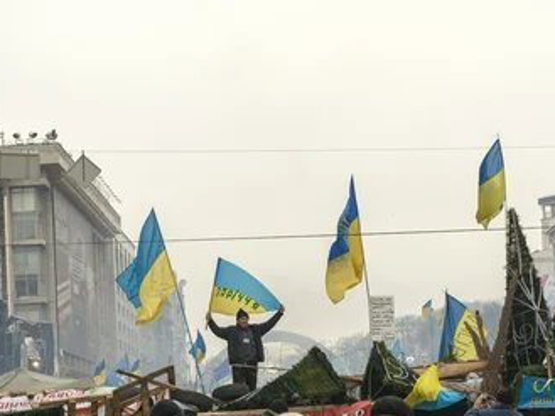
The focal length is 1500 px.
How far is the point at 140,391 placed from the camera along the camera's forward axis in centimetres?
1840

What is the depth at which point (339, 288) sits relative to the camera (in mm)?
25379

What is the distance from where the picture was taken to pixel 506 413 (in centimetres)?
1255

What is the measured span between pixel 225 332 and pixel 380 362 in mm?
2079

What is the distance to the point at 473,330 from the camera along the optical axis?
30.0m

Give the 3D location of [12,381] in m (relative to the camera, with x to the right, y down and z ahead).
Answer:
(-5.58, 3.66, 31.35)

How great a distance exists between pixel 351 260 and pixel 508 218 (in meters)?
3.25

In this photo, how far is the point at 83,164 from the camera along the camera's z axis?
50.4 meters

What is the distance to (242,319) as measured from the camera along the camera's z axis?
19.9 metres

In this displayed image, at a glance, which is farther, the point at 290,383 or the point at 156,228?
the point at 156,228

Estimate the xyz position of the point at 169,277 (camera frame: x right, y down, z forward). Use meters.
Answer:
(-1.90, 1.22, 26.29)

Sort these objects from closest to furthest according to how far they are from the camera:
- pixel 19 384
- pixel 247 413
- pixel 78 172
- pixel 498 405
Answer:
1. pixel 498 405
2. pixel 247 413
3. pixel 19 384
4. pixel 78 172

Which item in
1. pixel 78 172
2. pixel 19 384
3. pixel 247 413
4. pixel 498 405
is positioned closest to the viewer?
pixel 498 405

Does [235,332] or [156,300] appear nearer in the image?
[235,332]

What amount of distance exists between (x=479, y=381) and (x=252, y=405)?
4.39 meters

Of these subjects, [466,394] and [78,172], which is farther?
[78,172]

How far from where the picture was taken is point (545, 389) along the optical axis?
63.7ft

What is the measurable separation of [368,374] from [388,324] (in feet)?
28.6

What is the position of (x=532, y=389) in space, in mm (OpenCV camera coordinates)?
(3311, 2368, 19442)

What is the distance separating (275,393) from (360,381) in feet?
7.21

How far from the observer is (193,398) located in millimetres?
18671

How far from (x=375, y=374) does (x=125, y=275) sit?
30.9ft

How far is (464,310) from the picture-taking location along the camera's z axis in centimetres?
3514
